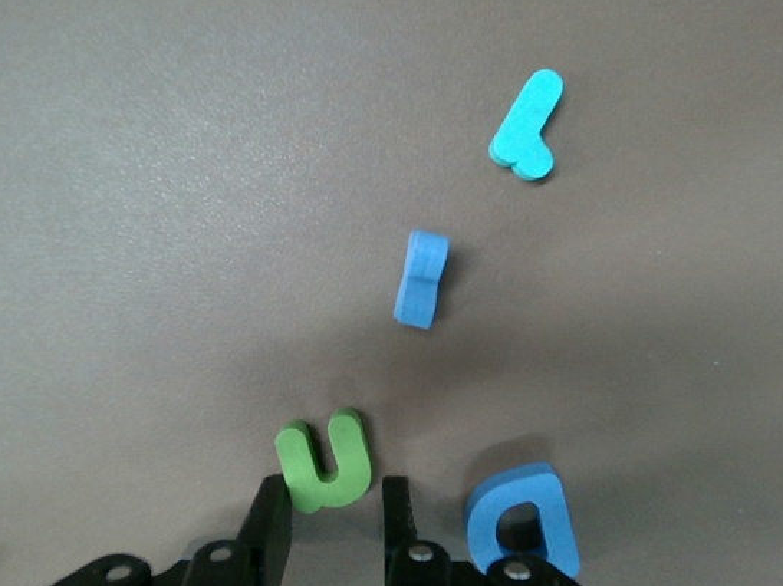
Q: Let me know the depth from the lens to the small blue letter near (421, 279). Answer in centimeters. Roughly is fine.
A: Around 13 cm
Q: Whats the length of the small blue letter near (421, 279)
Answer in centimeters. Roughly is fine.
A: Around 2 cm
